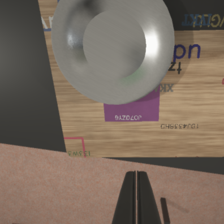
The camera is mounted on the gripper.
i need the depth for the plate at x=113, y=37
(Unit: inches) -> The plate at x=113, y=37 sits about 7.7 inches away.
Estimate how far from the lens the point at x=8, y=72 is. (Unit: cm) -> 24.1 centimetres, roughly.
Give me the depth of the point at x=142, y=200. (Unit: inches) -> Roughly 3.7 inches.
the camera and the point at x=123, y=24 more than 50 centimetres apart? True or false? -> false
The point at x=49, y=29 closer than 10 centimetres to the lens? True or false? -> false
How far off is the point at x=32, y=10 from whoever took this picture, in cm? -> It's about 20.7 centimetres away.
